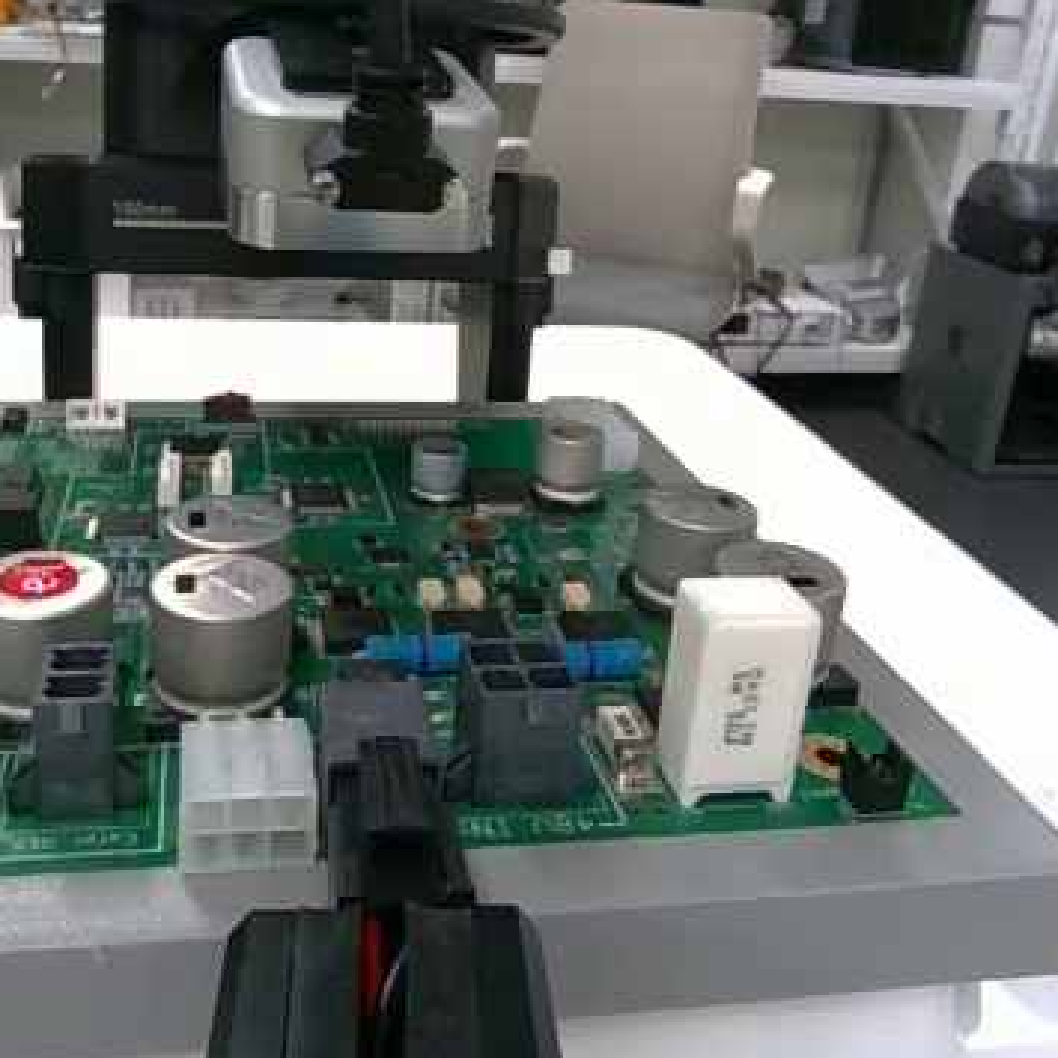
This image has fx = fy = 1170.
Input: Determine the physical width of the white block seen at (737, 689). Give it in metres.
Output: 0.017 m
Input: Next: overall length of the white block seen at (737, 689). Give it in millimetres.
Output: 26 mm
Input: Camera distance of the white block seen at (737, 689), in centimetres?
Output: 13.6 cm
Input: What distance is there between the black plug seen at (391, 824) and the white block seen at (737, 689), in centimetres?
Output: 4.5 cm
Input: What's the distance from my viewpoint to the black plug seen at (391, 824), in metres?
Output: 0.116 m
